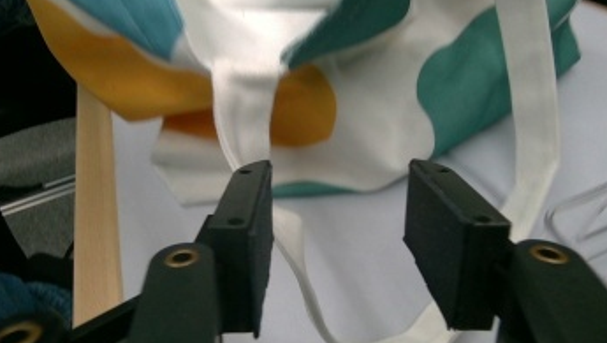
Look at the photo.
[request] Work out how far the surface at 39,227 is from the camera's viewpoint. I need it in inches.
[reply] 45.2
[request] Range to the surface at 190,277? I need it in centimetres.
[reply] 6.3
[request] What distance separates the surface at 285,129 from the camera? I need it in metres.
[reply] 0.232
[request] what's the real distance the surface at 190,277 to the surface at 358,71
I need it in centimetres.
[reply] 19.7
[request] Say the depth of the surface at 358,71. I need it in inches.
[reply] 9.3
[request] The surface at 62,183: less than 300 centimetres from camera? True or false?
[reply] true
